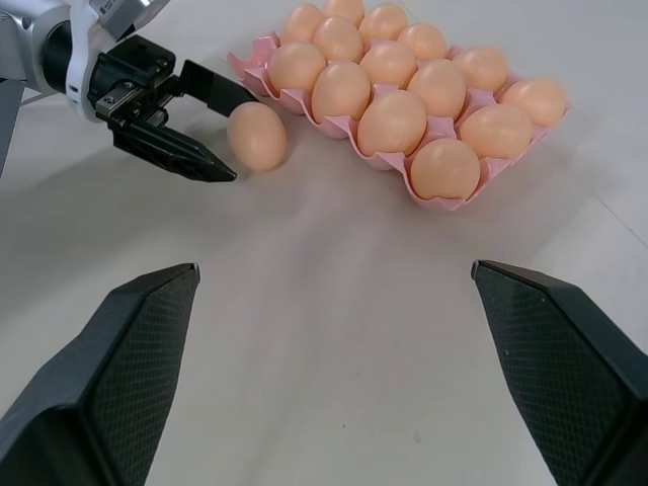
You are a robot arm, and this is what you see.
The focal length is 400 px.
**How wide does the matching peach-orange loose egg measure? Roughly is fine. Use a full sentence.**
The breadth of the matching peach-orange loose egg is about 4 centimetres.

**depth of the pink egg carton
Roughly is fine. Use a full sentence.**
In this image, the depth of the pink egg carton is roughly 26 centimetres.

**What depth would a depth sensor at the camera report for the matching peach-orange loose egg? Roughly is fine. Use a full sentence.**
The matching peach-orange loose egg lies at roughly 26 centimetres from the camera.

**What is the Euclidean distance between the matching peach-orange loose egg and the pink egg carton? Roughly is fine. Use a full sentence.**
The vector from the matching peach-orange loose egg to the pink egg carton has a length of 8 centimetres.

